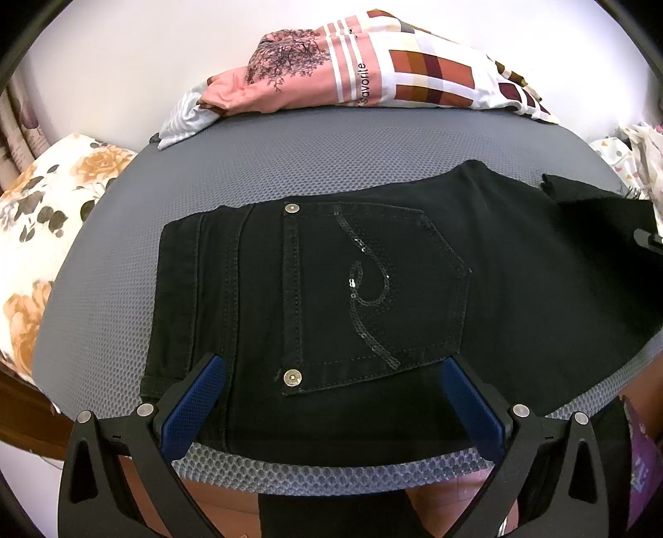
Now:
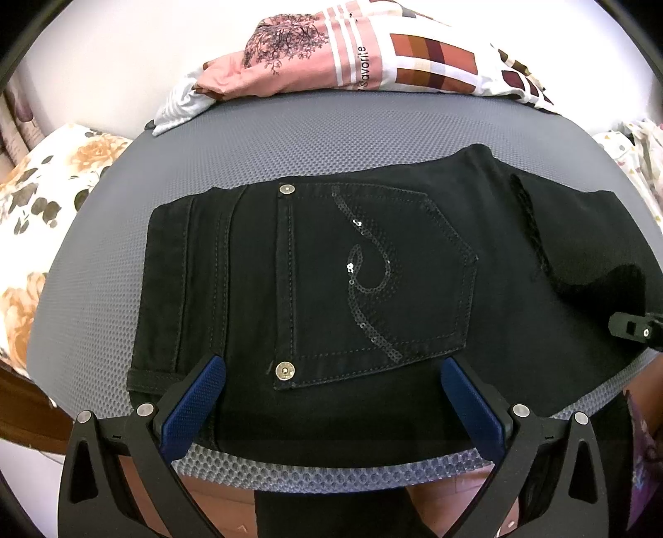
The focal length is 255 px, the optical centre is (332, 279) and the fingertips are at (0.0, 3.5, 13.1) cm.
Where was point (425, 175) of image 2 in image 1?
[422, 192]
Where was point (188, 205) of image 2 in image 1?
[198, 223]
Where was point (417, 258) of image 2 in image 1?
[413, 272]
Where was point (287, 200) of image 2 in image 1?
[292, 218]
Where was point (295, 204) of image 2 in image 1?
[299, 223]
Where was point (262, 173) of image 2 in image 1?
[267, 191]
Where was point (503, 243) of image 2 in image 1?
[495, 255]
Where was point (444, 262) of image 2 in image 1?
[439, 276]
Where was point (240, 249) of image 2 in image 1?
[248, 265]
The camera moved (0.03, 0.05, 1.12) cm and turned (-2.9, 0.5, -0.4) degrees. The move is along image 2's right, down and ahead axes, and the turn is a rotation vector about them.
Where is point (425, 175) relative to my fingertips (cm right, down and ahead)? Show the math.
Same point in image 1: (422, 192)
Lens distortion: too large to triangulate
Depth by eye ~ 18.0 cm
Right of the camera ~ 7.4 cm
Down from the camera ~ -8.2 cm
From the fingertips = (right, down, depth) - fingertips = (7.4, -8.2, 18.0) - (0.0, 3.5, 13.1) = (7.4, -11.7, 4.9) cm
Between the fingers? no
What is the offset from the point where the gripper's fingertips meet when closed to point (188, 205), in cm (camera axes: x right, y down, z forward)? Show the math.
Same point in image 1: (198, 223)
Lens distortion: too large to triangulate
Depth by eye ~ 14.8 cm
Right of the camera ~ -9.7 cm
Down from the camera ~ -5.0 cm
From the fingertips = (right, down, depth) - fingertips = (-9.7, -5.0, 14.8) - (0.0, 3.5, 13.1) = (-9.7, -8.5, 1.7) cm
Between the fingers? no
